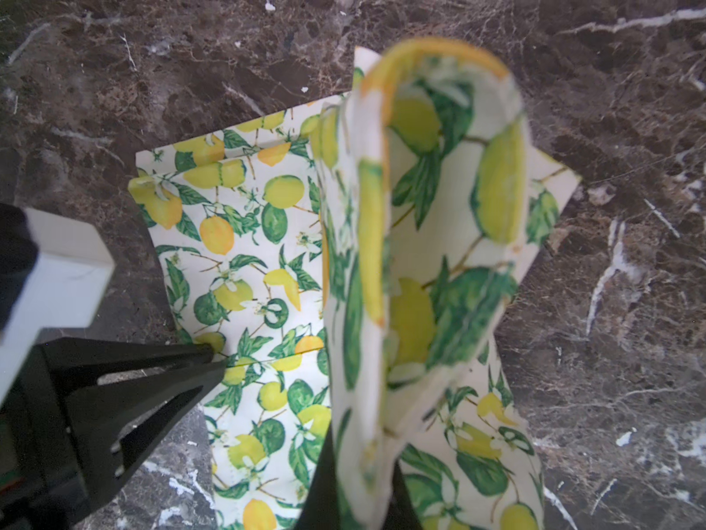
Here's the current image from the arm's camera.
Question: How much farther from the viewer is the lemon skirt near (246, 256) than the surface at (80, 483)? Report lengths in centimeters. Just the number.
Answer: 8.1

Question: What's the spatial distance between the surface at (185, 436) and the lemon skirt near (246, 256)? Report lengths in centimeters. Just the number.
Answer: 13.2

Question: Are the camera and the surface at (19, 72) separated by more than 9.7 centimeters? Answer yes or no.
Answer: Yes

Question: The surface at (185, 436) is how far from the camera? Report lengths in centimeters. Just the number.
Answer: 21.6

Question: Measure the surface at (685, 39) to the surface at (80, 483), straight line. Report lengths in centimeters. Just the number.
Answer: 37.4

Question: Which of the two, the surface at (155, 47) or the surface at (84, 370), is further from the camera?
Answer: surface at (155, 47)

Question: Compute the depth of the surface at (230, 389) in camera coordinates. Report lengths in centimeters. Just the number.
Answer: 20.3

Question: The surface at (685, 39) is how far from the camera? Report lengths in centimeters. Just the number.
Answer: 17.5

